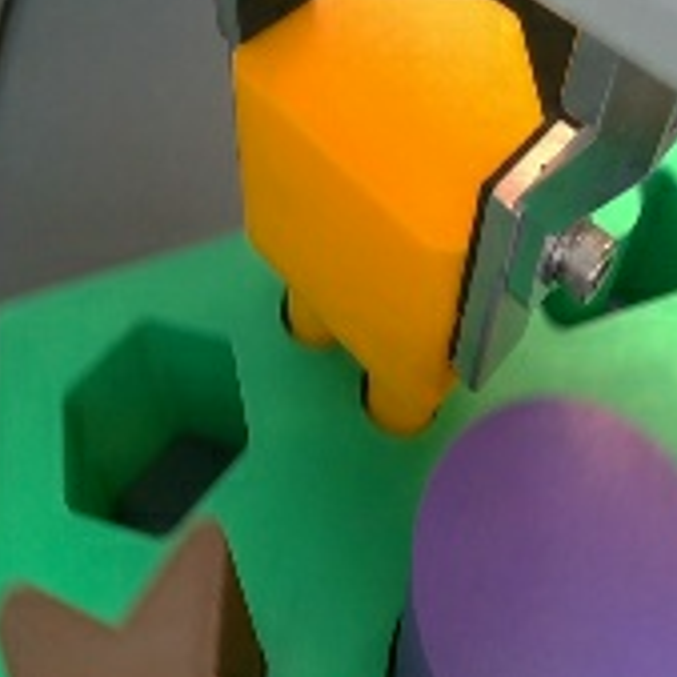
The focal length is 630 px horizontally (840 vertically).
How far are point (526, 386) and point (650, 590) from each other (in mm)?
79

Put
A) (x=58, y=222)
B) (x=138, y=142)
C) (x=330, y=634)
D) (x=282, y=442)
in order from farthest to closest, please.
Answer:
(x=138, y=142), (x=58, y=222), (x=282, y=442), (x=330, y=634)

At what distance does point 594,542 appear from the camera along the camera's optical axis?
10.3 centimetres

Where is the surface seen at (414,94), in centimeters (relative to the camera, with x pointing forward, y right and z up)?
(13.3, 1.6, 3.9)

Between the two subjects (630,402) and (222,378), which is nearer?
(630,402)

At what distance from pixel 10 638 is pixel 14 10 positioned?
0.333 meters

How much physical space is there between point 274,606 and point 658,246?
17.1cm

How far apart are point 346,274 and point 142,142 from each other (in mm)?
198

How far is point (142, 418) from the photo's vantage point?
20.4 centimetres

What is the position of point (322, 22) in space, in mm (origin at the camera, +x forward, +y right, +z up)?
(144, -4, 54)

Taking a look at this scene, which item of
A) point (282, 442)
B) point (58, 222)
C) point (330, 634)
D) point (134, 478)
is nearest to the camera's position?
point (330, 634)

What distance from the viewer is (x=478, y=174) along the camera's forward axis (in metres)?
0.122

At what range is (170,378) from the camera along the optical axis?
20.4cm

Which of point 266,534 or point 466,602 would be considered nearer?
point 466,602

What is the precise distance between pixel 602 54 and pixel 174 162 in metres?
0.233

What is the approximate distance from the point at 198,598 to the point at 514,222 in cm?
6.8

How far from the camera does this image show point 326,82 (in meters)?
0.133

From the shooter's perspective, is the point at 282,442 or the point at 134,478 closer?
the point at 282,442

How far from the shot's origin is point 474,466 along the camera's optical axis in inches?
4.33

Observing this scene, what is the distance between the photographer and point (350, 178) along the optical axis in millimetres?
122

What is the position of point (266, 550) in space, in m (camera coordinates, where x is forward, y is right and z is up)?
(0.146, -0.017, -0.037)

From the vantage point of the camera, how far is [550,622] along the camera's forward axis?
98 mm

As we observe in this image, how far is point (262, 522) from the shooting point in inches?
5.90
